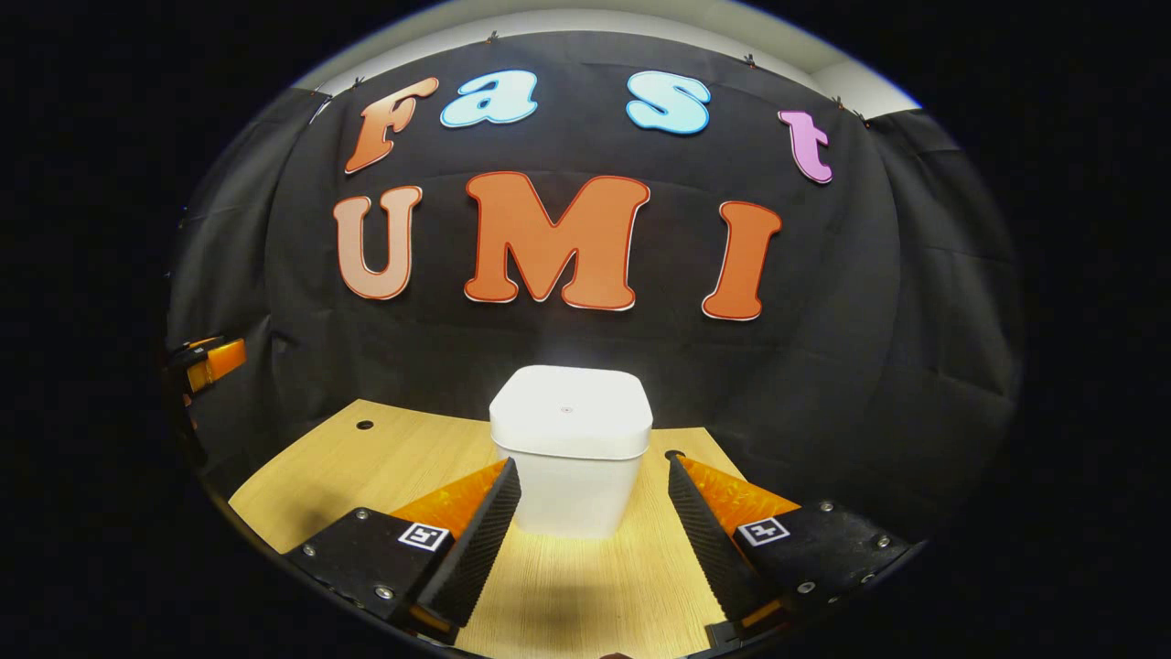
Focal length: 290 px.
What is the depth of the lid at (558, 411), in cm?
32.0
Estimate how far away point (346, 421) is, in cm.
54.0
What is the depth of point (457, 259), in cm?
51.5
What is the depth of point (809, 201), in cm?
45.7
